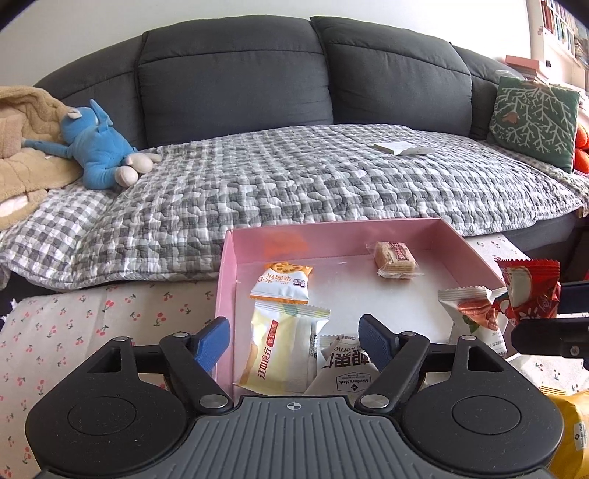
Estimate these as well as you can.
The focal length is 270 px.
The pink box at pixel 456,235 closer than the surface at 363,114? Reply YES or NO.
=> YES
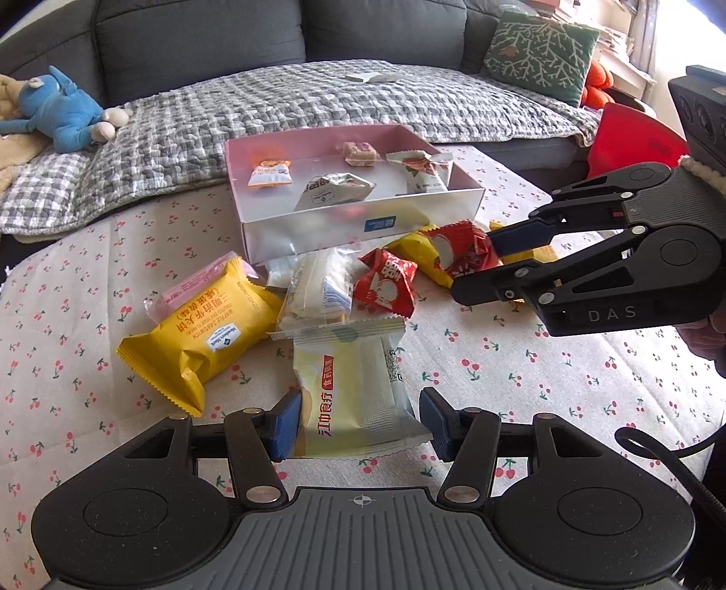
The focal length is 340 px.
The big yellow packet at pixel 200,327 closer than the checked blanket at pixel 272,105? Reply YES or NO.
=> YES
